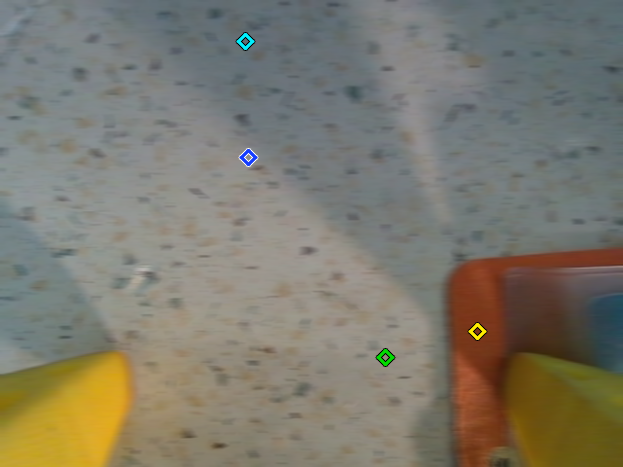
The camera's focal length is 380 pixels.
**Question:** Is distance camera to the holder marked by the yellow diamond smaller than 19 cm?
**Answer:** yep

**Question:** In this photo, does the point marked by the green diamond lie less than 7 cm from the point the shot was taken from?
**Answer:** nope

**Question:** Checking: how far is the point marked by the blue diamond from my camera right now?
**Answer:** 9.3 cm

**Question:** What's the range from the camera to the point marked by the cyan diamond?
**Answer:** 9.2 cm

